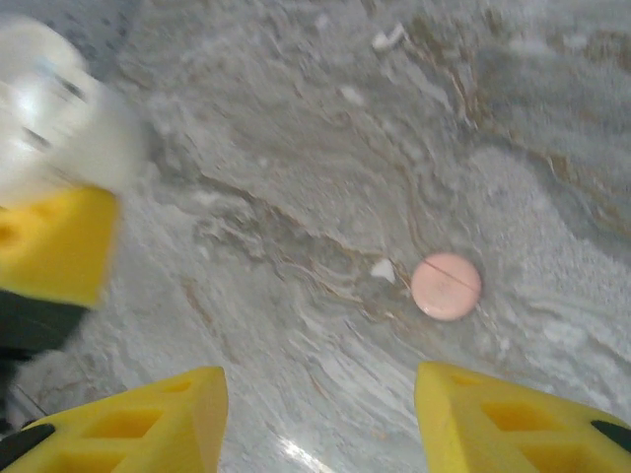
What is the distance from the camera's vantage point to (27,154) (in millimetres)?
101

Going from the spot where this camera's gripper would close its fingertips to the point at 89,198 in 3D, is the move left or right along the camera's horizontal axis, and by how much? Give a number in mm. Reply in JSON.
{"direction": "left", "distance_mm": 70}

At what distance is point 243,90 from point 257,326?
0.28 meters

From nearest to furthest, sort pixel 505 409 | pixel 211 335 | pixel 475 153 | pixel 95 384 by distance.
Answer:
1. pixel 505 409
2. pixel 475 153
3. pixel 211 335
4. pixel 95 384

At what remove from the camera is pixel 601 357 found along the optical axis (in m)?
0.24

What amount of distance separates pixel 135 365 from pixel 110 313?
0.258ft

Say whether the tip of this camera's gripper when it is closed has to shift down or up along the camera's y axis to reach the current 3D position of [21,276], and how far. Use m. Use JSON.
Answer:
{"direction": "up", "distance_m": 0.024}

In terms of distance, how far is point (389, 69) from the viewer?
1.213 feet

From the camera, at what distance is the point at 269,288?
0.37 metres

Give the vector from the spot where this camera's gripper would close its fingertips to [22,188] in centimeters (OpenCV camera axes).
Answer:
(-8.4, -4.9, 1.4)

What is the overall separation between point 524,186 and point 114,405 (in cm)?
30.1

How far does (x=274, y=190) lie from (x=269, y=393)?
19.4 cm

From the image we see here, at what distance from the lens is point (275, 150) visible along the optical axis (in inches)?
16.07

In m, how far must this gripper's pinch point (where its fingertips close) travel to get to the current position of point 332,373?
0.24

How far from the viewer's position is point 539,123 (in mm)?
296

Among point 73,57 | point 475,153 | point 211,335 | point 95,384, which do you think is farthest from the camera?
point 95,384

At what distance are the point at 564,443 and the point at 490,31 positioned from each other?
366 millimetres

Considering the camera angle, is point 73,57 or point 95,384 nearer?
point 73,57

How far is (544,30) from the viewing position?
1.025ft

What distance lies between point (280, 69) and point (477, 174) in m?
0.26

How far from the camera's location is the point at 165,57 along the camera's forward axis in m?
0.54

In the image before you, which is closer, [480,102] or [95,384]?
[480,102]

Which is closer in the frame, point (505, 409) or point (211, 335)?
point (505, 409)

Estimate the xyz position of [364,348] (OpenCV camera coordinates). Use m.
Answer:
(0.039, 0.091, 0.313)

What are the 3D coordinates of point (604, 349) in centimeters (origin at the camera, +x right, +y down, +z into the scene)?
(18.4, 7.2, 24.4)

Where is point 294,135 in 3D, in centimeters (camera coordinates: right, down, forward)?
(-2.3, -10.6, 40.2)

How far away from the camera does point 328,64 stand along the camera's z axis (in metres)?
0.41
